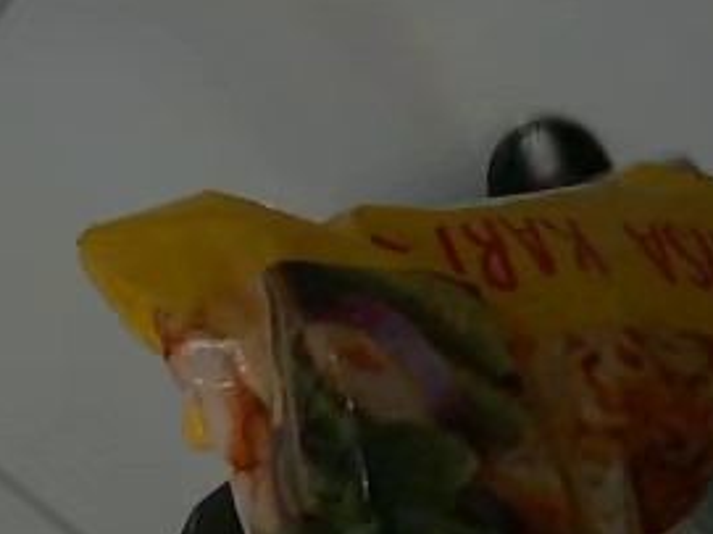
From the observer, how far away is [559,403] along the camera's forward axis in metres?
0.072

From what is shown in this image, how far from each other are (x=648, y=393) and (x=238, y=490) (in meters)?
0.030

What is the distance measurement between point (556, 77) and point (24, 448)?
0.402 metres

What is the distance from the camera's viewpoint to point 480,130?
60.4cm

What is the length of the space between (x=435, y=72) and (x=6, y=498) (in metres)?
0.390

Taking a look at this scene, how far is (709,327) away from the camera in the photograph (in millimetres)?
90

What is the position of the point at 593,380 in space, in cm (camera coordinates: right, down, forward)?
(1.6, 0.8, 7.6)

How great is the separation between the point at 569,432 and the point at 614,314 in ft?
0.049

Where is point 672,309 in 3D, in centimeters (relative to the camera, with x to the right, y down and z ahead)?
(2.5, 0.4, 8.8)

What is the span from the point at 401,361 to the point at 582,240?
0.027 meters

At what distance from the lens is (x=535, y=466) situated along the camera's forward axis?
68mm

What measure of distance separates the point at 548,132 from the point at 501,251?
53.7 centimetres

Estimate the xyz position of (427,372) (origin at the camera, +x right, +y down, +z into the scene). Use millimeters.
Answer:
(4, 7, 68)

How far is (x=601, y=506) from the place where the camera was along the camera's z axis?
0.069 meters

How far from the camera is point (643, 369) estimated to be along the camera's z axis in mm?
80

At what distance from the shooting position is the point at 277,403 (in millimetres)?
69

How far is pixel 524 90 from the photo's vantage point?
23.66 inches

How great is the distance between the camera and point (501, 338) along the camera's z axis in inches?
2.90
